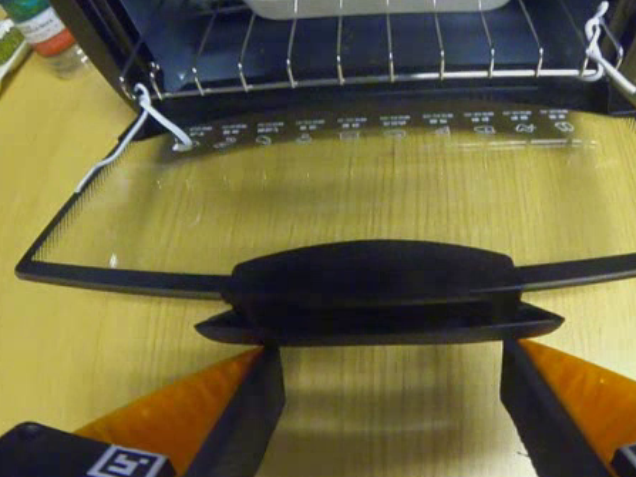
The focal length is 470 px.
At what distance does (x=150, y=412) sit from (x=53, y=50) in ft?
1.004

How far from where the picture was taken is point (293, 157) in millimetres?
246

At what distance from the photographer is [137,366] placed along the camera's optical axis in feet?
0.708

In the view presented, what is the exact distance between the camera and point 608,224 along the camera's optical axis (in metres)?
0.202

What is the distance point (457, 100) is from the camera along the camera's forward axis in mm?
226

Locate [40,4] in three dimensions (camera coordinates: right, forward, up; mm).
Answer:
(-201, 241, 167)

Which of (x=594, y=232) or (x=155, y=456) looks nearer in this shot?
(x=155, y=456)

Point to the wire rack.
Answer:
(366, 47)

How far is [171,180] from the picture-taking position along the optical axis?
253 mm

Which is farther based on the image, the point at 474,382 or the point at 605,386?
the point at 474,382

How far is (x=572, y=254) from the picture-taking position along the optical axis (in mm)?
200

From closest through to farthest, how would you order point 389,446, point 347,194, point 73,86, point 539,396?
point 539,396 < point 389,446 < point 347,194 < point 73,86

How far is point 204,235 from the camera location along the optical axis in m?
0.236

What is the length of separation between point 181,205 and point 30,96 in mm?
210

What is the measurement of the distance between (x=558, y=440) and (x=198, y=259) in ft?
0.611

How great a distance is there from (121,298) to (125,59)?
0.137 metres

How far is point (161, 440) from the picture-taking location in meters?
0.099

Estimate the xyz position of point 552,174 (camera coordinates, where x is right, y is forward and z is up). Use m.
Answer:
(0.121, 0.217, 0.035)
